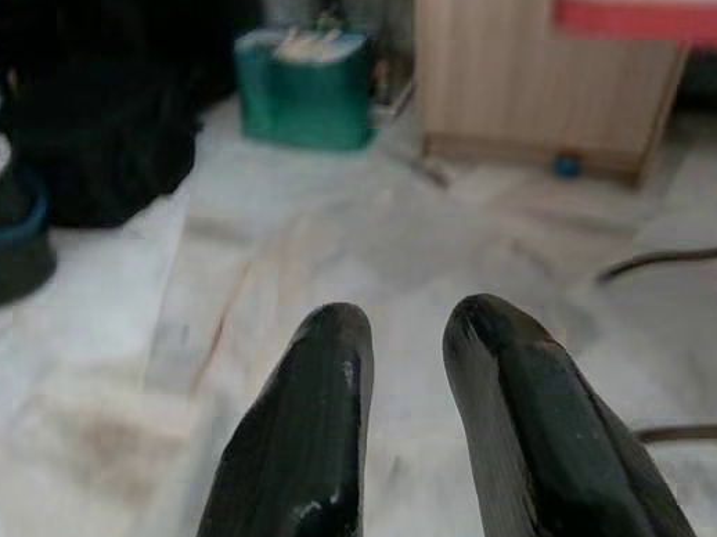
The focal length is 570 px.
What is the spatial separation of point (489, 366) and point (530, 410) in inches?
0.54

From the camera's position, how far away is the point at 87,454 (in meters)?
0.916

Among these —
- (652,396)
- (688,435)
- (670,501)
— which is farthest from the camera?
(652,396)

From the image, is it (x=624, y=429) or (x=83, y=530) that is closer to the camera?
(x=624, y=429)

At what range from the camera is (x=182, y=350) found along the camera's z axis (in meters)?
1.074

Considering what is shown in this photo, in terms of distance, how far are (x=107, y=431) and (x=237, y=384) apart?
22.7 centimetres

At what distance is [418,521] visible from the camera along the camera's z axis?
803mm

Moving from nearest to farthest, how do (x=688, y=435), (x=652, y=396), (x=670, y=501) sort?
(x=670, y=501), (x=688, y=435), (x=652, y=396)

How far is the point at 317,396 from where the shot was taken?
6.6cm

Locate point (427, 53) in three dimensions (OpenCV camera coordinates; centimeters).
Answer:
(16.2, -51.0, 133.8)

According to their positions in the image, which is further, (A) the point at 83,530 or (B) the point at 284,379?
(A) the point at 83,530

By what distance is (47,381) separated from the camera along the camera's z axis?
1.033 metres

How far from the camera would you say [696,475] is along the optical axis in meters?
0.828

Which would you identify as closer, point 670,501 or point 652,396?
point 670,501

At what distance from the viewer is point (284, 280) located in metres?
1.208

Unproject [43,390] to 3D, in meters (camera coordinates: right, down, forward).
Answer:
(-0.571, 0.223, 1.017)

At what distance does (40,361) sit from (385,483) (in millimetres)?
700

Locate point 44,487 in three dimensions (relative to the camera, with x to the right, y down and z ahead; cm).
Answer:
(-49.4, 34.6, 87.8)

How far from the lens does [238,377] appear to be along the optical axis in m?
1.019

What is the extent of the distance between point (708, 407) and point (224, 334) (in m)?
0.869

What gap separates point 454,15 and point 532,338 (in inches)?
52.34

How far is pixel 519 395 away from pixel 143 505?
3.028 feet

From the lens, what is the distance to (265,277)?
1220 millimetres
